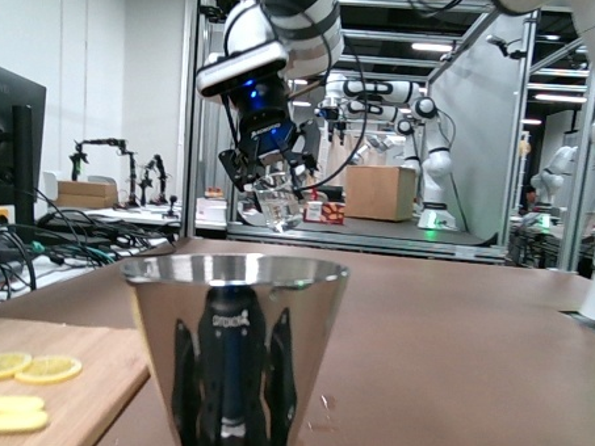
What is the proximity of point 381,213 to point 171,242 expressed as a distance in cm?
196.3

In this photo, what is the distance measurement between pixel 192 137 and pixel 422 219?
1.685 meters

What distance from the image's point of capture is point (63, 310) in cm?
71.7

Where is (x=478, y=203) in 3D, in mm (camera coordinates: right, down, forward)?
(921, -93, 2624)

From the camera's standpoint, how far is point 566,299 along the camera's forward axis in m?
1.104

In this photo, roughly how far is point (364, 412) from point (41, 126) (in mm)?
1258

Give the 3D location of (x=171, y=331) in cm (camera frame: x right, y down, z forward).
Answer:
(-2.5, 2.2, 10.0)

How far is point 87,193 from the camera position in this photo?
2772 mm

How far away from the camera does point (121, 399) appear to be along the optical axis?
16.76 inches

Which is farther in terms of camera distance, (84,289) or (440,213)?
(440,213)

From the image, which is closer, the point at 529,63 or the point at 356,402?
the point at 356,402

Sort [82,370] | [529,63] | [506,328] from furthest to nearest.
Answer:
[529,63], [506,328], [82,370]

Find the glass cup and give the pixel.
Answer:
[277, 206]

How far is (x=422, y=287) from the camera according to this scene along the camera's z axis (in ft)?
3.670

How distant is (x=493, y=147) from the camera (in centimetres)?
245.7

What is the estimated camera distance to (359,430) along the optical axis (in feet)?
1.419

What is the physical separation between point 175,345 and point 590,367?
0.702 metres

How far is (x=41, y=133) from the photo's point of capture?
4.484 ft

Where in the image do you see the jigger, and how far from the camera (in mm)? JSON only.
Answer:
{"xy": [235, 329], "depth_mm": 97}
